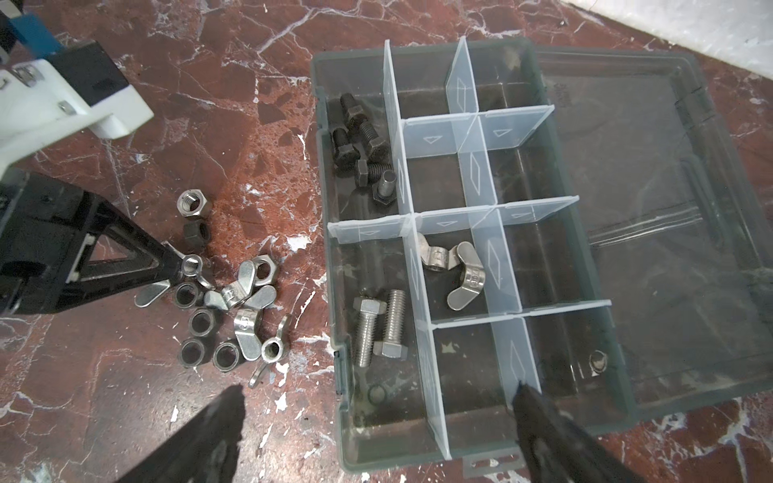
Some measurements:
Lining my fingers up with the containers at (514, 121) takes a sideways move of 0.120 m to the right.
Projected onto the approach axis, the distance from the fingertips to the containers at (514, 121) comes to 0.185 m.
The side of the gripper that the nuts at (234, 293) is on is the left.
Along the gripper's pointing direction, the nuts at (234, 293) lies ahead of the fingertips by 0.118 m.
